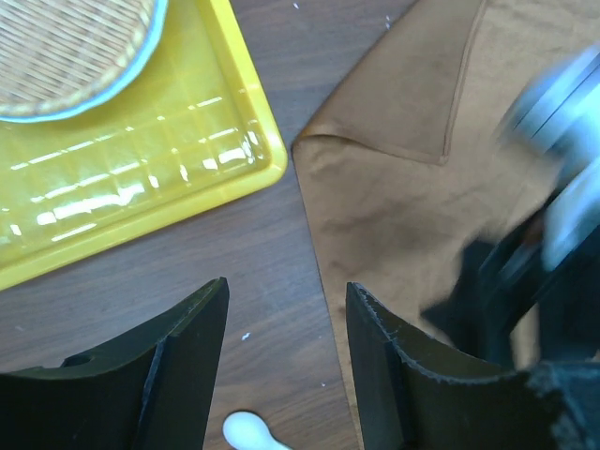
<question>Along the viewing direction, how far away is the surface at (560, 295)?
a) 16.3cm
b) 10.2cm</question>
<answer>a</answer>
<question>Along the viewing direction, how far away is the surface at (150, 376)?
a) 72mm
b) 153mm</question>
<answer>a</answer>
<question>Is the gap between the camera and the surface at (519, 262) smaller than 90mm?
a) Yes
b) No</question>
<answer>b</answer>
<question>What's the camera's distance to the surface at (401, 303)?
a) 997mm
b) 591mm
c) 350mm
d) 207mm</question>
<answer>c</answer>
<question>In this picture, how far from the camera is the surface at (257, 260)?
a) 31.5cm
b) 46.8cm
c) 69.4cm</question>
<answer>a</answer>
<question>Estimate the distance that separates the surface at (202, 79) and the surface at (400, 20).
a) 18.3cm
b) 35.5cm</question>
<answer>a</answer>
